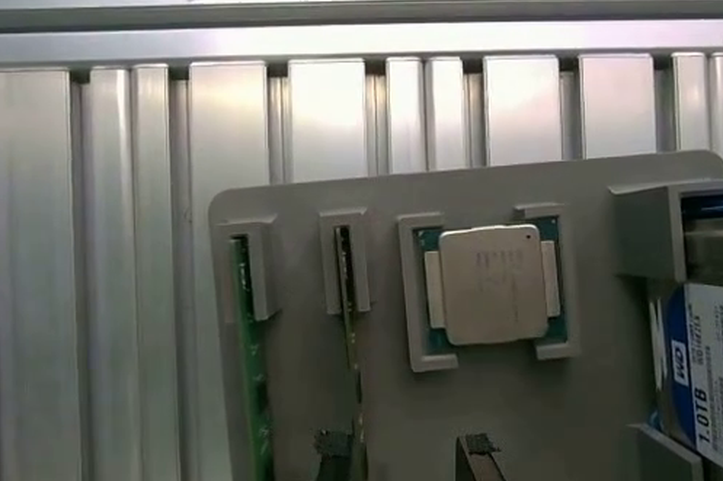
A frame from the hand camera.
I'd like to know the width of the square silver processor. Give it in cm.
Around 3.8 centimetres

